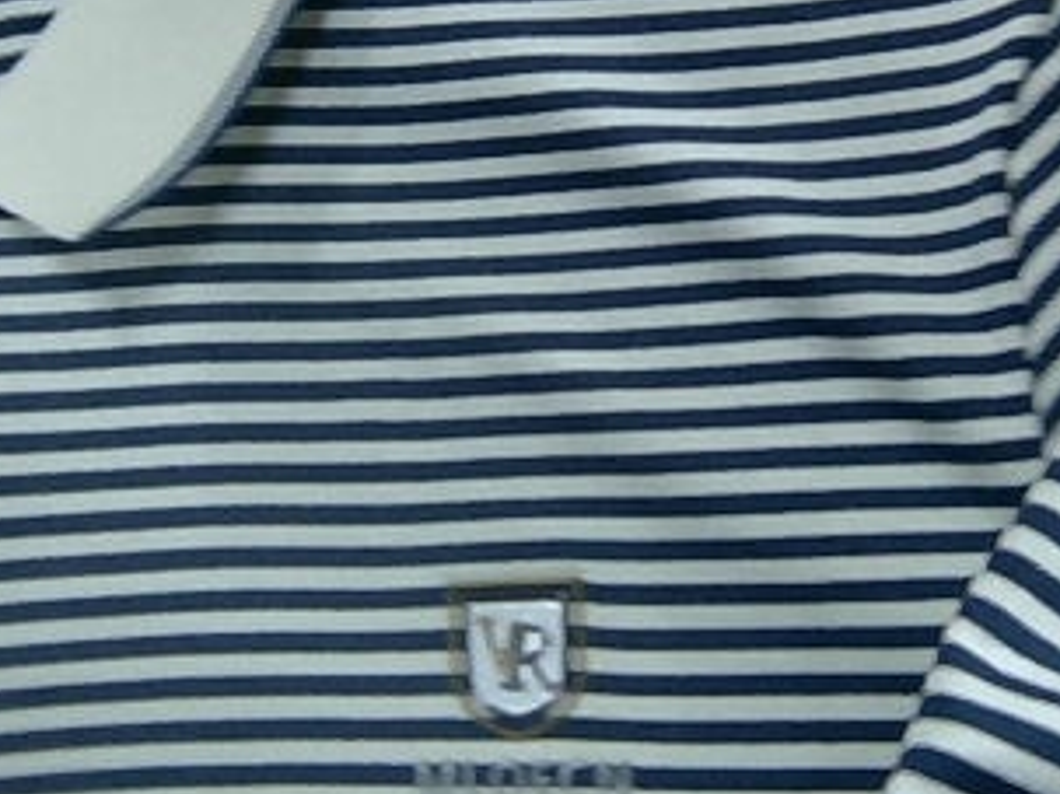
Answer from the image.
The logo at column 516, row 631 is roughly 0.019 meters across.
The real-world distance between the striped polo shirt at column 502, row 348 and the logo at column 516, row 631 is approximately 0.041 meters.
